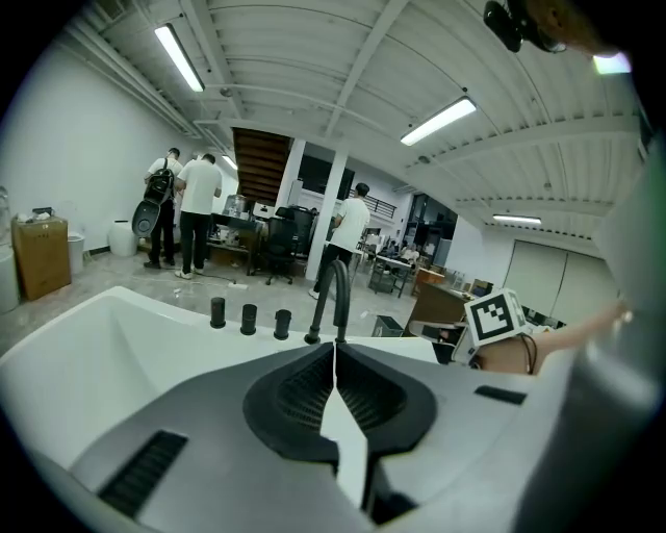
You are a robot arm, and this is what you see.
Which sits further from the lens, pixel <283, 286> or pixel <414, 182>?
Pixel <414, 182>.
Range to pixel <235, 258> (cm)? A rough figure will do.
Roughly 280 cm.
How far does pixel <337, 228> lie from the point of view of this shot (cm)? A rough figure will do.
Roughly 216 cm.
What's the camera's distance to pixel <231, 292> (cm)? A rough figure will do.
Roughly 177 cm.
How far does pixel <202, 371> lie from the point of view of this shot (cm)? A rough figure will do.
Roughly 27 cm.
